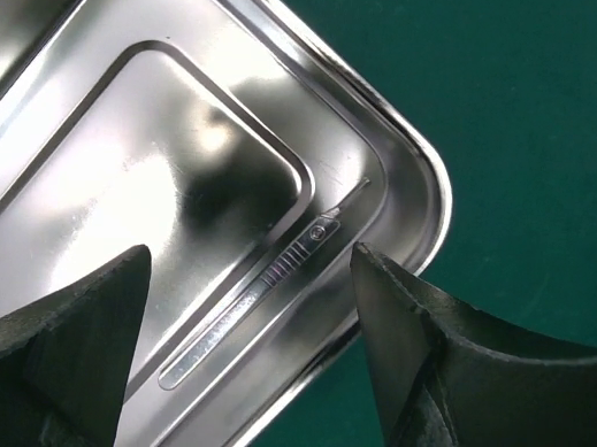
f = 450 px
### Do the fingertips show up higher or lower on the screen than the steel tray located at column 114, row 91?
The fingertips are lower in the photo.

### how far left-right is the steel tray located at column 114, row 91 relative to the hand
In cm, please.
5.5 centimeters left or so.

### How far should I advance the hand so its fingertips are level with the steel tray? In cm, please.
About 6.0 centimeters.

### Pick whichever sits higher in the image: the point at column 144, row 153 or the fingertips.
The point at column 144, row 153 is higher in the image.

